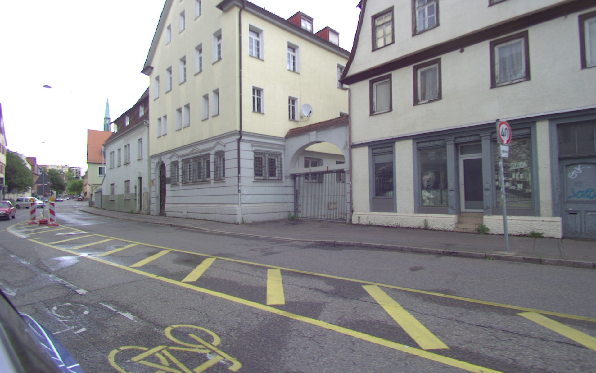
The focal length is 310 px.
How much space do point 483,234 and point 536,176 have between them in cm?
233

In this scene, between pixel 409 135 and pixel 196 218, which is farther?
pixel 196 218

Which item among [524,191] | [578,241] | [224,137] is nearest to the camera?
[578,241]

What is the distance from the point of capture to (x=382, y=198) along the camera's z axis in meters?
13.4

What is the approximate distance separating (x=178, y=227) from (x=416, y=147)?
11726 millimetres

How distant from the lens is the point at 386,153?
13.3 meters

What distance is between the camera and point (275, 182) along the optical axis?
17084 mm

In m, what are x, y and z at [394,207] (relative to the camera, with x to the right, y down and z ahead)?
(4.20, 0.88, 12.85)

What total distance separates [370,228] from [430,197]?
271cm

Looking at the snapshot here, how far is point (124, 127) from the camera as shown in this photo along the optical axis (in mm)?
32820

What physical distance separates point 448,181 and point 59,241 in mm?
14309

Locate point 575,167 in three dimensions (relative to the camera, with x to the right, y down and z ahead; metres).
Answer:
(8.30, -0.50, 9.09)

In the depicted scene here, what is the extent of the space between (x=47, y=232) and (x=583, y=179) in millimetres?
20205

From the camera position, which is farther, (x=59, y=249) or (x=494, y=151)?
(x=494, y=151)

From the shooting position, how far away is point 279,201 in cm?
1724

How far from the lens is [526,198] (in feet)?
32.4

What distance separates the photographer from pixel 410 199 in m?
12.3

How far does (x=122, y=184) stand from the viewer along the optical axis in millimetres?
29909

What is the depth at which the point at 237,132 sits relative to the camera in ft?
50.5

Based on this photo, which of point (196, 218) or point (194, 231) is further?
point (196, 218)

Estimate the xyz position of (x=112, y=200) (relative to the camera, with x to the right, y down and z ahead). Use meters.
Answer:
(-19.27, 1.55, 32.96)

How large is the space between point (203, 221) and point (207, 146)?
415cm

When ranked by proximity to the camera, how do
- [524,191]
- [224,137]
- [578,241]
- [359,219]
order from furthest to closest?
[224,137] > [359,219] > [524,191] > [578,241]
